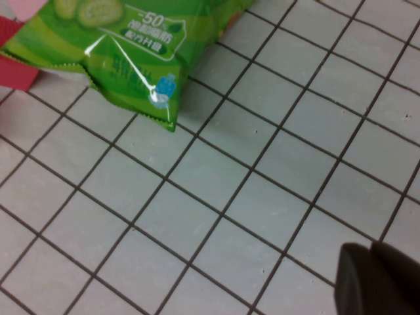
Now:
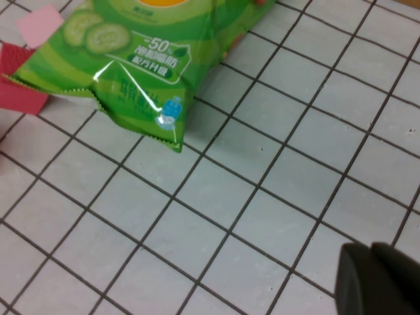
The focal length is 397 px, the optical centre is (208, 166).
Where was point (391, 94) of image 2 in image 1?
[388, 79]
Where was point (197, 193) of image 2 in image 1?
[190, 175]
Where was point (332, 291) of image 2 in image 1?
[323, 275]
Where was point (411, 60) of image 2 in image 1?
[409, 44]
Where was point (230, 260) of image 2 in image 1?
[222, 242]
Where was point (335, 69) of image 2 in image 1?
[332, 52]
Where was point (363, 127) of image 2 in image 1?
[359, 112]
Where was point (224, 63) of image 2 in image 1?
[220, 42]
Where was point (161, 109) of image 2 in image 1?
[155, 86]
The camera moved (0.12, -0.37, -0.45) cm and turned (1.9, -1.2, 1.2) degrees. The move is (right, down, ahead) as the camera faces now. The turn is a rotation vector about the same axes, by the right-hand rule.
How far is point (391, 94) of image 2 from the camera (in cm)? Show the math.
Match in image 1: (388, 79)
Lens distortion: small
With the camera's turn undone = (388, 79) rotated by (-1.9, 1.2, -1.2) degrees = (395, 88)
Shift in y = 88 − 94 = -6 px, too small to triangulate
Depth by eye ≈ 31.3 cm
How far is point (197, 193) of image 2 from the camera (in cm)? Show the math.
Match in image 1: (190, 175)
Lens distortion: small
With the camera's turn undone = (190, 175) rotated by (-1.9, 1.2, -1.2) degrees = (199, 188)
Shift in y = 188 − 193 = -5 px, too small to triangulate
Depth by eye ≈ 28.7 cm
